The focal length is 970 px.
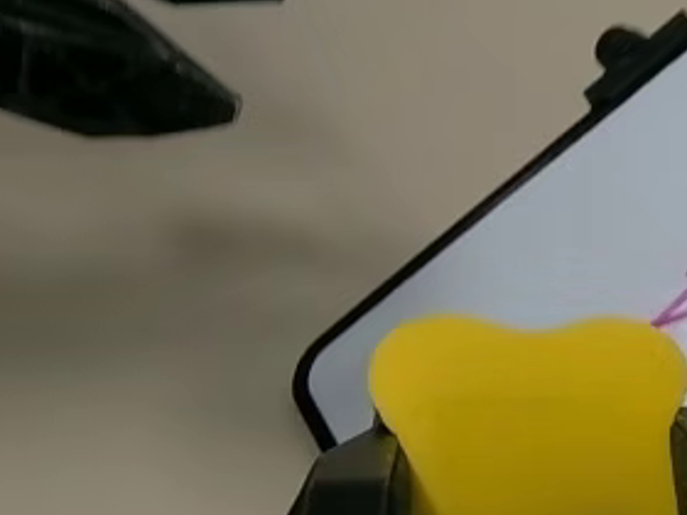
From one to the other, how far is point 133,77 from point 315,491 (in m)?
0.115

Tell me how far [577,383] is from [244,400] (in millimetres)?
161

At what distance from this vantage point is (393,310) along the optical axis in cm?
24.2

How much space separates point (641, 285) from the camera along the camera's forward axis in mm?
206

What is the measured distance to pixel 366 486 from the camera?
8.4 centimetres

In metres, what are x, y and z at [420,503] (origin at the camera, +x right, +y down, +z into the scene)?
(0.007, 0.024, 0.091)

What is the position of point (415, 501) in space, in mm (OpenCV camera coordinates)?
(7, 23, 91)

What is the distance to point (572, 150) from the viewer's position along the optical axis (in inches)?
9.48

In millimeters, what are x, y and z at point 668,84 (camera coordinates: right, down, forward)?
(80, -42, 236)

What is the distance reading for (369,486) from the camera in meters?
0.084

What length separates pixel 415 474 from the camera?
0.092m

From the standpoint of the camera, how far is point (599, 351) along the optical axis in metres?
0.098

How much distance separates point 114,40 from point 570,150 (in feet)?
0.379

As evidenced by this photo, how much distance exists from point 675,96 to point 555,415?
16.0 cm

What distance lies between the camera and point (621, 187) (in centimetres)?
22.5

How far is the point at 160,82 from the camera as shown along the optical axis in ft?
0.595

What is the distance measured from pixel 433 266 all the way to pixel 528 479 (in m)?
0.155
